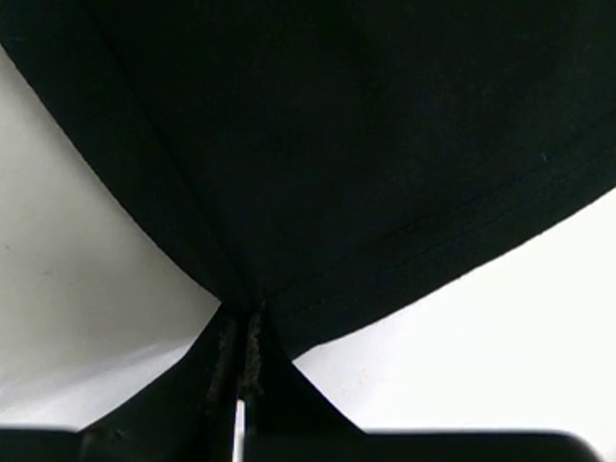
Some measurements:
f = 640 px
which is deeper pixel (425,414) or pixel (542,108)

Pixel (425,414)

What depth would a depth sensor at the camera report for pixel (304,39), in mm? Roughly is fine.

123 millimeters

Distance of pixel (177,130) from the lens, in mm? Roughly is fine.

120 millimeters

